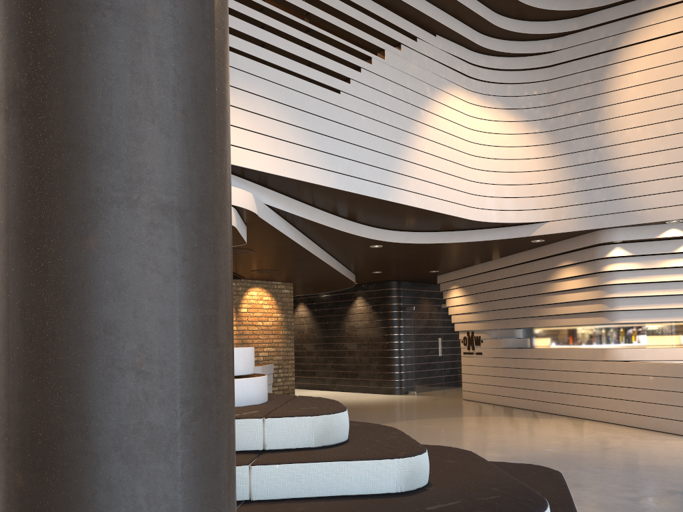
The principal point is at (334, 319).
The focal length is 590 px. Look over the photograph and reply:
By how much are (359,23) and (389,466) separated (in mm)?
5619

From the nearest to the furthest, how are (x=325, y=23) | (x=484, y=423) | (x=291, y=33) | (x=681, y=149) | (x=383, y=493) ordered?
(x=383, y=493) < (x=291, y=33) < (x=325, y=23) < (x=681, y=149) < (x=484, y=423)

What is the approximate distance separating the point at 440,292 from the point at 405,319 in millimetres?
1199

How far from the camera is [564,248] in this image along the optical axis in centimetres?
870

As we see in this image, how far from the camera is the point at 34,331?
828 millimetres

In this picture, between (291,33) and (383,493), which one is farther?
(291,33)

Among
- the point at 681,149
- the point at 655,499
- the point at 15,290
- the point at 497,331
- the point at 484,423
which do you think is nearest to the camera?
the point at 15,290

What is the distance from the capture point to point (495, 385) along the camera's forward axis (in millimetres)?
11278

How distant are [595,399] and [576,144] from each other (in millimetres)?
3715

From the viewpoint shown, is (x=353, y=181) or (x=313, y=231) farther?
(x=313, y=231)

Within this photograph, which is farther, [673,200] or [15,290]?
[673,200]

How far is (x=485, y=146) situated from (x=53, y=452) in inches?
321

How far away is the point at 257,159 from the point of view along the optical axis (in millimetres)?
5461

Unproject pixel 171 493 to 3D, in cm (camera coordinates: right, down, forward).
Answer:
(-24, 25, 85)

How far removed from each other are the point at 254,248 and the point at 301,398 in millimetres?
4217

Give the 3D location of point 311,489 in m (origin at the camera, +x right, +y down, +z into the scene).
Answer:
(-0.11, 0.77, 2.69)

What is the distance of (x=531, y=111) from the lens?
825 cm

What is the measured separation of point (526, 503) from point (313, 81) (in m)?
4.90

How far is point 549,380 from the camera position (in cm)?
978

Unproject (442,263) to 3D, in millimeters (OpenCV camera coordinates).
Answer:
(2032, -1054, 11078)

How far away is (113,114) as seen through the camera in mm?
839

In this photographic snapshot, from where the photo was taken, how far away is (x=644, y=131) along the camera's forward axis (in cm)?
754

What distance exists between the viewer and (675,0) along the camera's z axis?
288 inches
